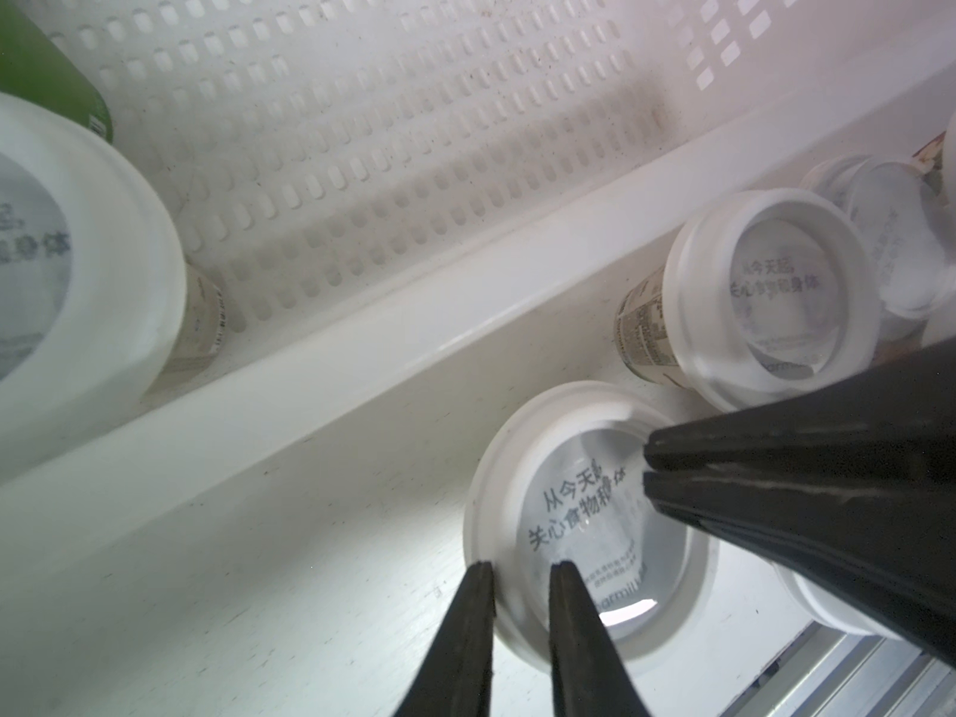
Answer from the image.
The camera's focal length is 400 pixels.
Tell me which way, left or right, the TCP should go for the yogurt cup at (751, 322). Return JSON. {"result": "right"}
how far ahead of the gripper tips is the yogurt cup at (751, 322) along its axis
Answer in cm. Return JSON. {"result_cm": 5.9}
